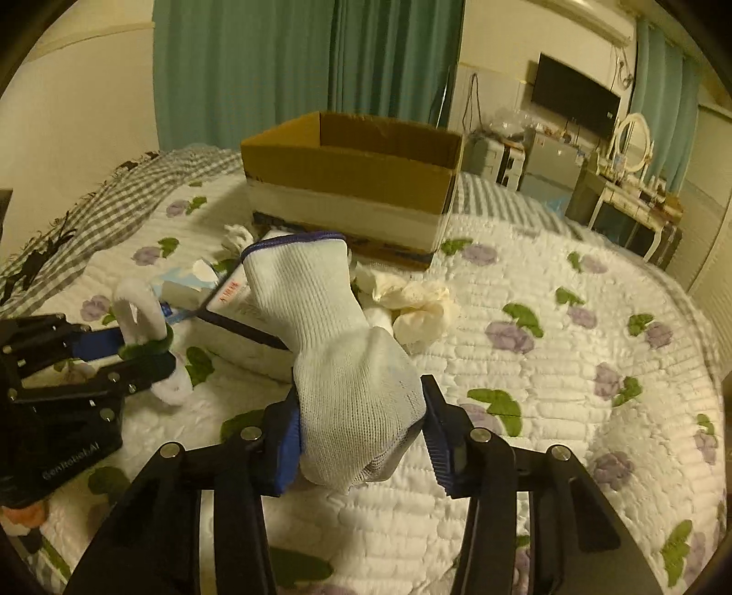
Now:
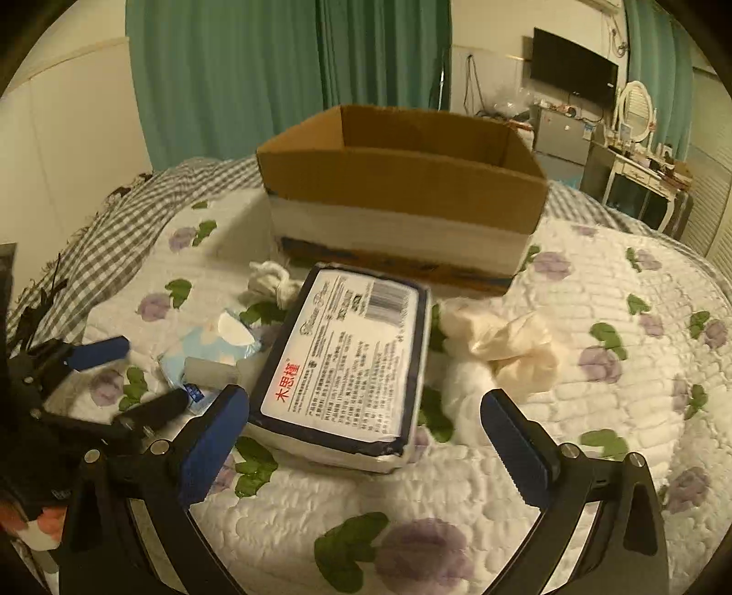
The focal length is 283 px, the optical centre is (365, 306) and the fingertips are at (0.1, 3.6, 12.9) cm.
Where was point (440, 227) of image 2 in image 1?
[373, 208]
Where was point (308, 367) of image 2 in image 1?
[245, 285]
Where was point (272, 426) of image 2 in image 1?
[210, 318]
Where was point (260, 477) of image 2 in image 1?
[198, 377]
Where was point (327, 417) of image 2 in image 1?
[248, 315]
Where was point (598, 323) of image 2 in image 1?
[514, 304]
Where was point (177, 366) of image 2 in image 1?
[157, 291]
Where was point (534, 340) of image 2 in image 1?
[426, 294]
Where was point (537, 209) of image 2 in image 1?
[446, 194]
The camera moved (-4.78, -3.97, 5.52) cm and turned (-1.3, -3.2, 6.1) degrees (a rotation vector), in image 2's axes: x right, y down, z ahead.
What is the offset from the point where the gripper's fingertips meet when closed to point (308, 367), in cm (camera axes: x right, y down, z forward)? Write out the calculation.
In image 1: (245, 285)
Lens distortion: small
Without the rotation = (245, 285) rotated by (1.3, 3.2, -6.1) degrees = (261, 291)
Disparity in y = 291 - 367 = -76 px
Pixels from centre = 291 - 306 = -15 px
Depth = (focal length * move down - pixels from centre * move ahead) / disparity = (283 * (-3.97) - (-15) * 5.52) / (-76) = (-1123.51 - (-82.8)) / (-76) = -1040.71 / (-76) = 13.7 cm
Right of the camera = (x - centre x) * depth / focal length = (308 - 365) * 13.7 / 283 = -2.8 cm
Down from the camera = (y - centre y) * depth / focal length = (367 - 306) * 13.7 / 283 = 3.0 cm
From the fingertips = (right, down, depth) - fingertips = (-2.8, 3.0, 13.7) - (0.1, 3.6, 12.9) = (-2.9, -0.6, 0.8) cm
Between the fingers? maybe
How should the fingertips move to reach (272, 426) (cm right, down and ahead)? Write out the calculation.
In image 1: (210, 318)
Lens distortion: too large to triangulate
Depth by eye: about 11.5 cm
Right of the camera: about -4.2 cm
Down from the camera: about 5.4 cm
From the fingertips = (right, down, depth) - fingertips = (-4.2, 5.4, 11.5) - (0.1, 3.6, 12.9) = (-4.3, 1.8, -1.4) cm
Between the fingers? maybe
